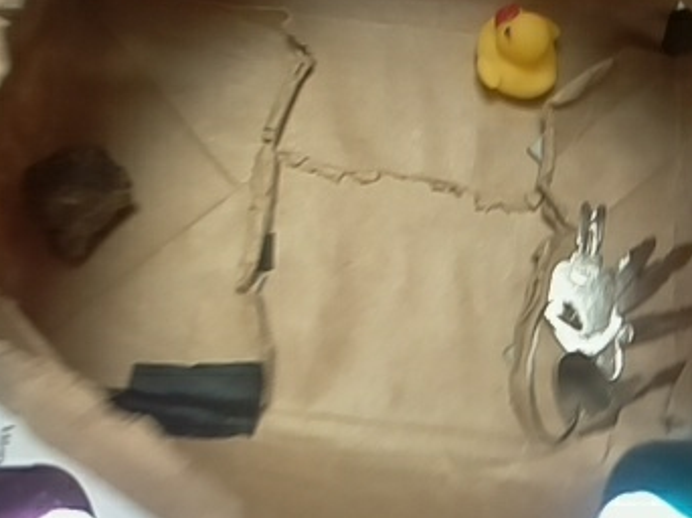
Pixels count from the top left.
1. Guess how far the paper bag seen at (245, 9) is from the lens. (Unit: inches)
10.2
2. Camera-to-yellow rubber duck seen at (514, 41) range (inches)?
9.3
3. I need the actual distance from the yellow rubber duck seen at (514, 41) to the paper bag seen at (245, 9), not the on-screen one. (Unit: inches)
4.1
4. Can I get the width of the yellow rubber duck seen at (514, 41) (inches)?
1.1
